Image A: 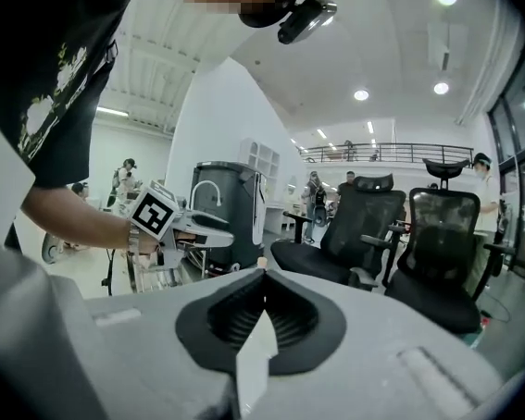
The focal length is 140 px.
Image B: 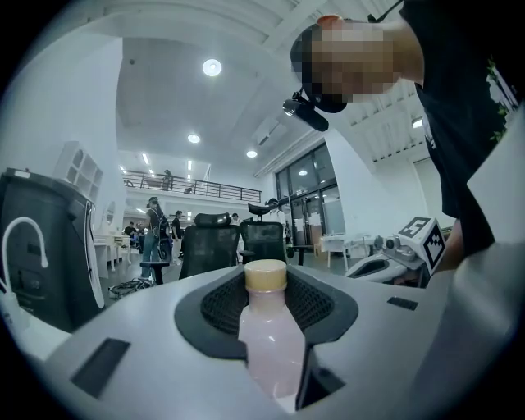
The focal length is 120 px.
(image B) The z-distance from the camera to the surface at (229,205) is 5.91 meters.
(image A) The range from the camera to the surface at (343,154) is 5.28 meters.
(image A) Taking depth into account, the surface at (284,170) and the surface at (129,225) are 3.63 meters apart.
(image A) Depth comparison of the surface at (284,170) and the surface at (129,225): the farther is the surface at (284,170).
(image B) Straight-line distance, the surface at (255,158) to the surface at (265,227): 6.13 meters.
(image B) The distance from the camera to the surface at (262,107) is 3.86 meters.
